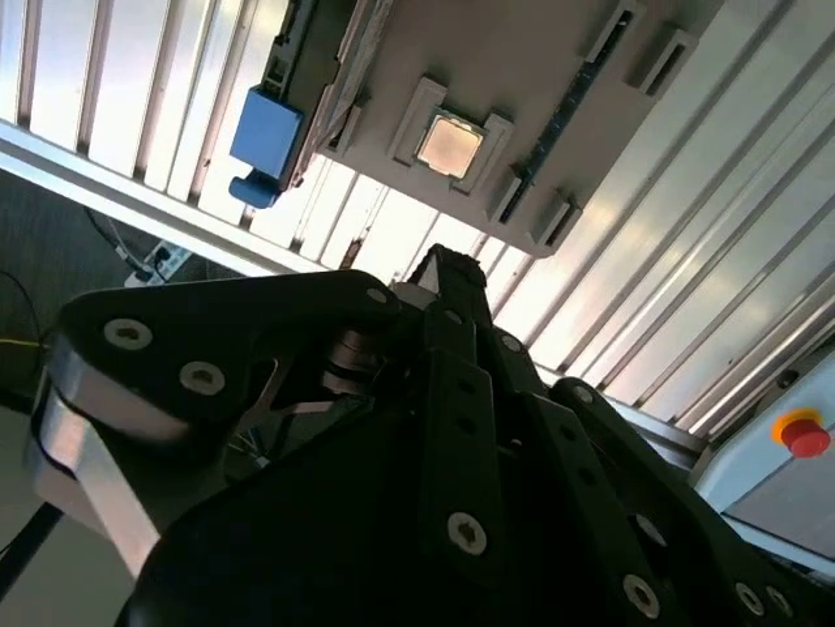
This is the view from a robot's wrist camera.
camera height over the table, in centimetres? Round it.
35
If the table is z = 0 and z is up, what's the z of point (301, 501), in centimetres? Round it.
31
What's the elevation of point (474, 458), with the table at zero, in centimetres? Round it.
30
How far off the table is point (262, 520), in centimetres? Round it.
31
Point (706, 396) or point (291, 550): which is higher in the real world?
point (291, 550)
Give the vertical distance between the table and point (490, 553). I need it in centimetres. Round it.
31
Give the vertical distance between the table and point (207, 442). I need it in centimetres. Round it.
30
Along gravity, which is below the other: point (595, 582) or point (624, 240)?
point (624, 240)
